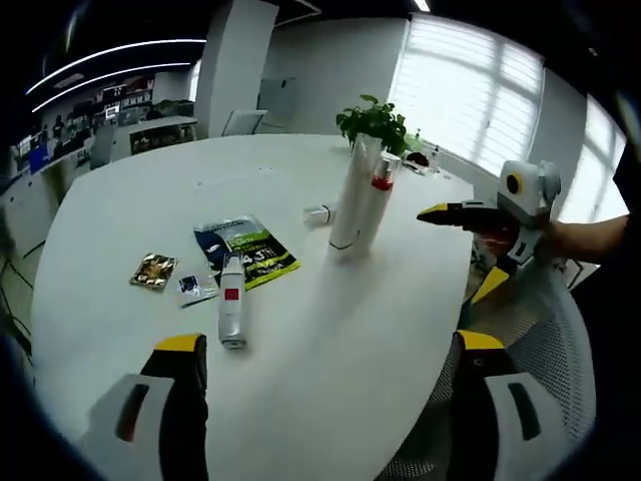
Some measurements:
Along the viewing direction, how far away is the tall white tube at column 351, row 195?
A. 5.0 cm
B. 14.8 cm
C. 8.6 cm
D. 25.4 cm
D. 25.4 cm
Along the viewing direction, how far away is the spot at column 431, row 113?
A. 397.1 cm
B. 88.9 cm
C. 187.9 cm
C. 187.9 cm
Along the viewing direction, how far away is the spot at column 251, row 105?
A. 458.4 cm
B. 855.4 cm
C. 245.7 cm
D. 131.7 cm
C. 245.7 cm
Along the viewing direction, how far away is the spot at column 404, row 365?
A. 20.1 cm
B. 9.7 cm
A. 20.1 cm
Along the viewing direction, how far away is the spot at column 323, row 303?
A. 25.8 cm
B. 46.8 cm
A. 25.8 cm
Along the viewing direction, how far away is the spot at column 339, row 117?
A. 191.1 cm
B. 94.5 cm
B. 94.5 cm
